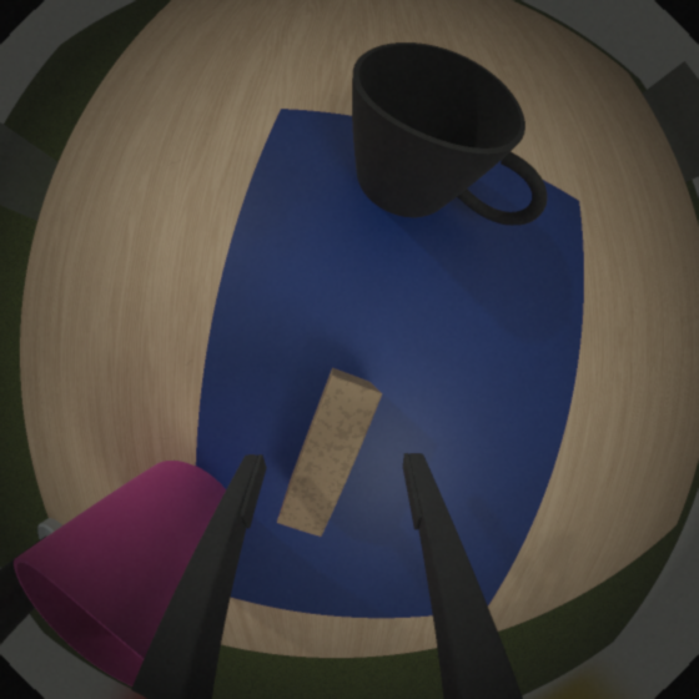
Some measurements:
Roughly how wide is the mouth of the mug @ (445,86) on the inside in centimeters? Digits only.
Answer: 9
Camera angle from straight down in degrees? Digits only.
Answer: 3
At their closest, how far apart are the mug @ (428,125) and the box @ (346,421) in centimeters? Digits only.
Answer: 11
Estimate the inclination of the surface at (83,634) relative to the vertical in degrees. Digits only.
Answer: 0
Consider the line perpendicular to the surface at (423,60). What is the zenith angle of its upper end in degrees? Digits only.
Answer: 87
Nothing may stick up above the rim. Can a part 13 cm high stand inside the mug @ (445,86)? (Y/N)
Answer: N
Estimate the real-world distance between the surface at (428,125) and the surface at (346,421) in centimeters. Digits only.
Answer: 22
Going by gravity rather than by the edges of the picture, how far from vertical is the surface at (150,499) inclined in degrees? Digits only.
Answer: 1
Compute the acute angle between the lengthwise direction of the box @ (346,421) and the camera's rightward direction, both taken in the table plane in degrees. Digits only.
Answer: 69
